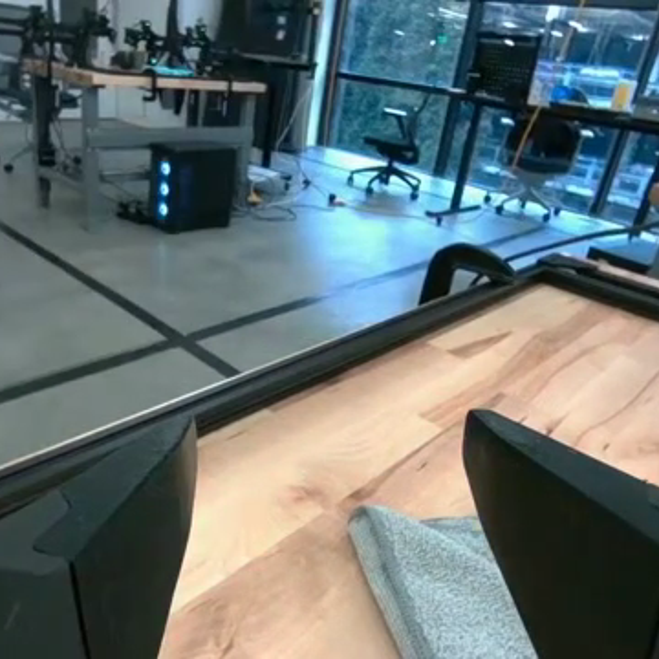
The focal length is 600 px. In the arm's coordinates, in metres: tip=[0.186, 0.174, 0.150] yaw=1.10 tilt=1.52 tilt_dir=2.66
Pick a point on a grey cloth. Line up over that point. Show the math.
Grey cloth: at (427, 561)
Where the gripper would land: below the picture
Offset right in the picture: about 0.080 m
Offset up in the picture: about 0.121 m
Picture right, in the arm's axes = (cos(yaw), sin(yaw)) = (cos(1.10), sin(1.10)) = (0.454, 0.891)
Picture up, in the arm's axes = (-sin(yaw), cos(yaw)) = (-0.891, 0.454)
Move = offset right * picture right + offset up * picture up = 0.080 * (0.454, 0.891) + 0.121 * (-0.891, 0.454) = (-0.071, 0.126) m
Goal = tip + move = (0.186, 0.174) + (-0.071, 0.126) = (0.115, 0.300) m
Distance to move = sqrt((-0.071)^2 + 0.126^2) = 0.145 m
Lined up before moving (within 0.02 m)? 0.145 >= 0.02, so no
